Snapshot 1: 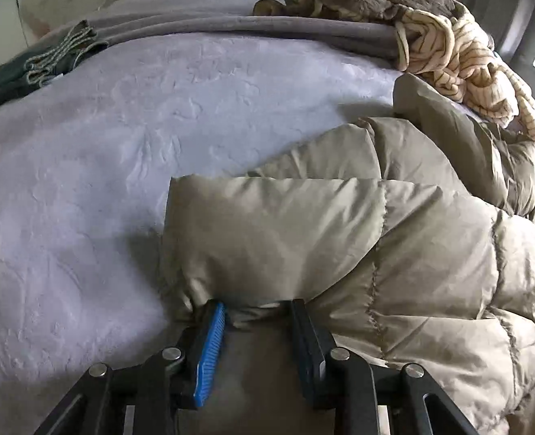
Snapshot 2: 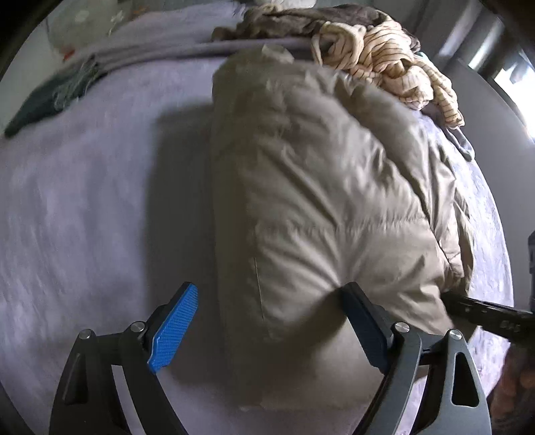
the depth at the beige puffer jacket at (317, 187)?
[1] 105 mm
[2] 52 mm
[1]
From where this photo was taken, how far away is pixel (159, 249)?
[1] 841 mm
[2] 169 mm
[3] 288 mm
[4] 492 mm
[2]
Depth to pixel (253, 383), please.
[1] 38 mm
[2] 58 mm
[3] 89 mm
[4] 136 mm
[3]
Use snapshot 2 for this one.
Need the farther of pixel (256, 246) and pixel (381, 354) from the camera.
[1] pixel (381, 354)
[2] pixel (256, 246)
[2]
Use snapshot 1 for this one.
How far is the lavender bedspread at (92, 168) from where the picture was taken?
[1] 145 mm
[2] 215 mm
[1]
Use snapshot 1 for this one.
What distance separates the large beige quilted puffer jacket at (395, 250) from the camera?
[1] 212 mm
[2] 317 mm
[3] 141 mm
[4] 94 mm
[4]
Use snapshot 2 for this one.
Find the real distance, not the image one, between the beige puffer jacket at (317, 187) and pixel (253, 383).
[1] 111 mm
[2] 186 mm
[1]
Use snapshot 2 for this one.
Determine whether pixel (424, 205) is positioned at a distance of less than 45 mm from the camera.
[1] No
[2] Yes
[1]
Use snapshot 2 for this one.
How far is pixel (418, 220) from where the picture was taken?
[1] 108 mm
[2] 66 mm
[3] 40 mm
[1]
